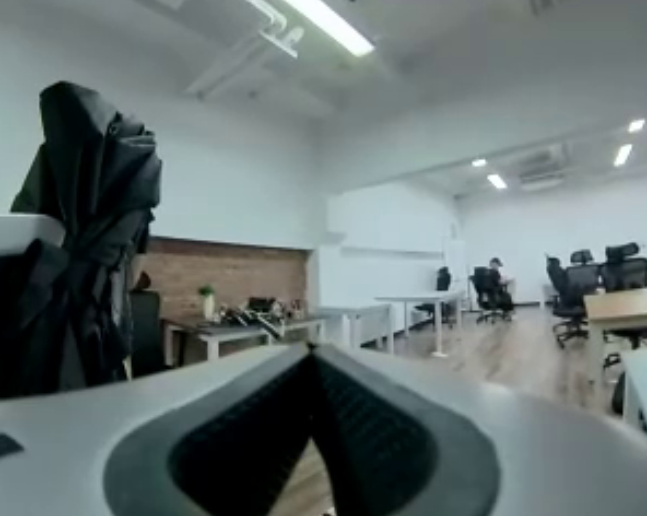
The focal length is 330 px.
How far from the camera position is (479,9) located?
2.411 meters

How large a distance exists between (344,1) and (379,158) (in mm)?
1776

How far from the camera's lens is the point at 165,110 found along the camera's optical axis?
2602 mm

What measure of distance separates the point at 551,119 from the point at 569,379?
2445 millimetres

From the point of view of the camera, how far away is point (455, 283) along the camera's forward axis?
19.657ft

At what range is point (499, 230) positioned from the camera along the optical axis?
19.635 feet

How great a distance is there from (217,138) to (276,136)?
846 millimetres

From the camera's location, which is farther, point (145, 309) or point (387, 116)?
point (387, 116)

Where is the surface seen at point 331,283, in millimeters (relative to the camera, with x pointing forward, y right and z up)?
(4185, 96, -320)

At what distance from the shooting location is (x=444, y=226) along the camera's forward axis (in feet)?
20.953

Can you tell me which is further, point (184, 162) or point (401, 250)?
point (401, 250)

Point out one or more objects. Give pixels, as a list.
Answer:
- umbrella [84, 210]

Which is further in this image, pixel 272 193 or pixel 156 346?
pixel 272 193

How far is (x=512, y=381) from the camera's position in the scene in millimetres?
3043

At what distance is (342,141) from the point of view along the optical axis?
394.6 cm

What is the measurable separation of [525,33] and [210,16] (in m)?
3.041

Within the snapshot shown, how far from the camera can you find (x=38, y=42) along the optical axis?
170.5 cm

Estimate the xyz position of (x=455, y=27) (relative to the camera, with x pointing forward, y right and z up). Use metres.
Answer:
(2.677, 1.394, 2.293)
